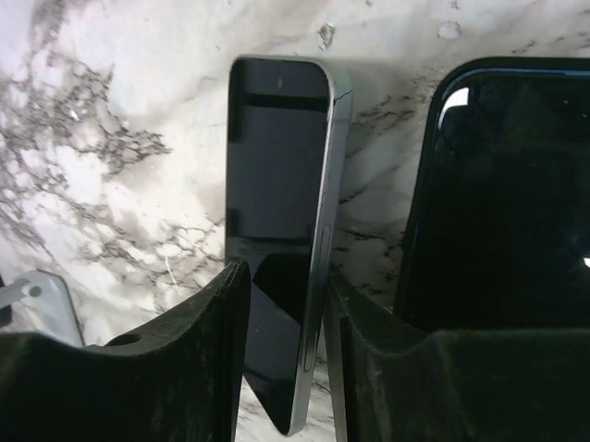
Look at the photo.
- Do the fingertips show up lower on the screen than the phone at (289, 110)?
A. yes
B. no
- A. yes
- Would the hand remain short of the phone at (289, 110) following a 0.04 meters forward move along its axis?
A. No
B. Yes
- A. No
